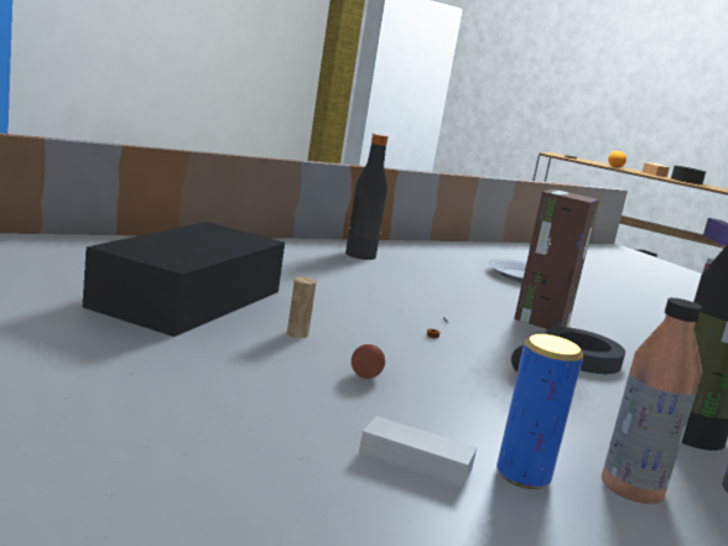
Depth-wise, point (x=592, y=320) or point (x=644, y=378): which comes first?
point (x=644, y=378)
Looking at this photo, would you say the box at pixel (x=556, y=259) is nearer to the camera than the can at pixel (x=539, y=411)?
no
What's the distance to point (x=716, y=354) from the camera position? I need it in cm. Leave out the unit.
76.6
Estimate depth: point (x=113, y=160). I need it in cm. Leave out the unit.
123.8
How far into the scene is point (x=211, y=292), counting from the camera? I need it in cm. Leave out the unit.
92.3
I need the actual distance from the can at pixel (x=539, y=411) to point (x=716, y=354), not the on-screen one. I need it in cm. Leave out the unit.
26.5
